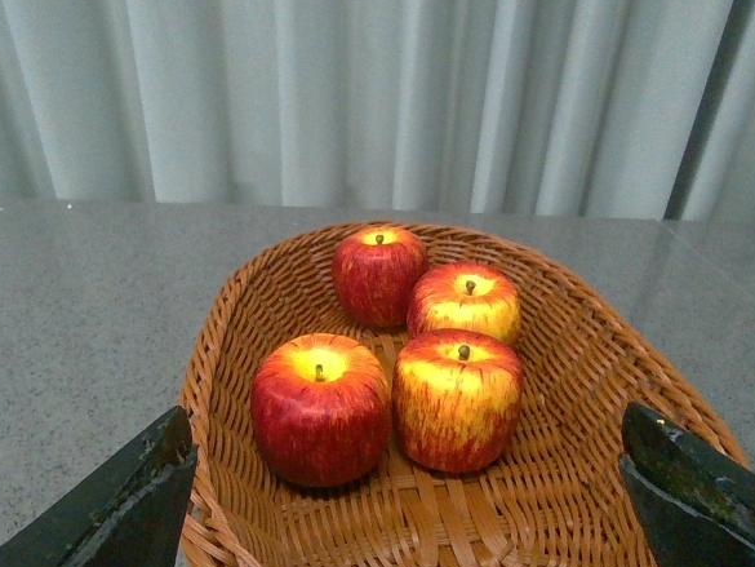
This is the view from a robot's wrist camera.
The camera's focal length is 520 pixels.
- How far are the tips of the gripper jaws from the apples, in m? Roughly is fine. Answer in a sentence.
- The straight-line distance between the gripper tips and the apples is 0.15m.
